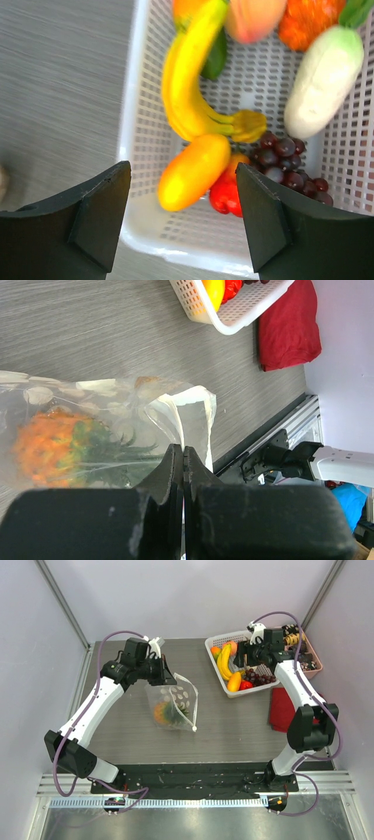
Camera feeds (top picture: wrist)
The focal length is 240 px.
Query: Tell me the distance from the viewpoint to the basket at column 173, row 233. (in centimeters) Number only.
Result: 25.9
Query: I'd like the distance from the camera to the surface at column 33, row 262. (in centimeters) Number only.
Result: 6.2
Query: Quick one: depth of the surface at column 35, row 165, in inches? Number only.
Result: 15.1
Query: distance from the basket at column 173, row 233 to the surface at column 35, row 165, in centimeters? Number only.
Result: 27.4
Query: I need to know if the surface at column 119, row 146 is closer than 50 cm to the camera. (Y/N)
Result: Y
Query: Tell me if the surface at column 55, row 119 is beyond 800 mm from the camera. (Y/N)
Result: N
